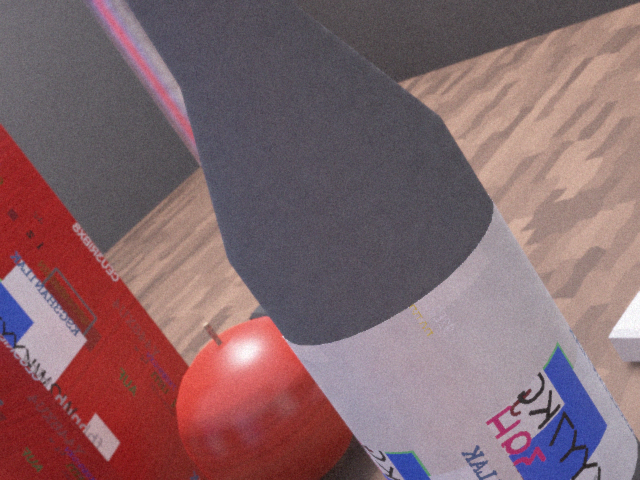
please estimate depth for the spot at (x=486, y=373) 0.236 m.
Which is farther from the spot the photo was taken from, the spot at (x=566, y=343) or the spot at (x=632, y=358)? The spot at (x=632, y=358).
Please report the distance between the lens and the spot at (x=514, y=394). 0.239 m.
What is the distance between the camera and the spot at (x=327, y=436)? 0.397 m.
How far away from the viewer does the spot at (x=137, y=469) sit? 0.433 m.
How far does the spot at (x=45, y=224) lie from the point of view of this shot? 0.440 m.
